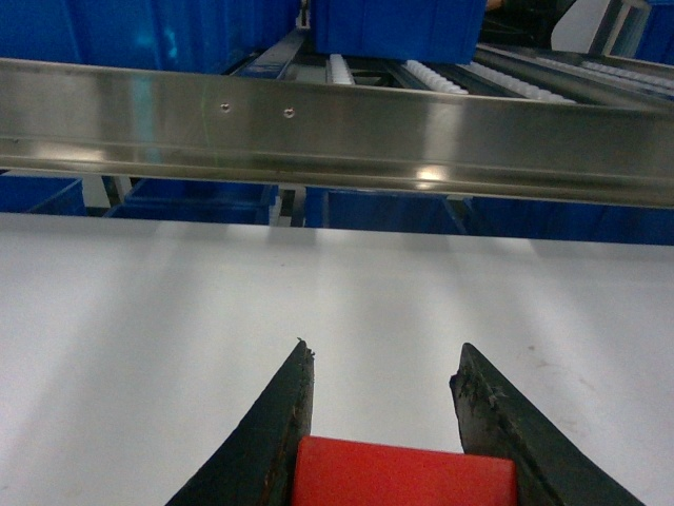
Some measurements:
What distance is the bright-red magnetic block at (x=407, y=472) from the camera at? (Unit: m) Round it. 0.07 m
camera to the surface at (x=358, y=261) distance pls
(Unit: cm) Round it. 47 cm
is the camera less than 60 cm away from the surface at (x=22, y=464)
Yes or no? Yes
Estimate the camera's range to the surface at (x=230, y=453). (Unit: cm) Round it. 7 cm
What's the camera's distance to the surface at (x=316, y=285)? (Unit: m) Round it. 0.44 m
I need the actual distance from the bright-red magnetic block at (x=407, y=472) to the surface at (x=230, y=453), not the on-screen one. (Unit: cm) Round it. 3 cm
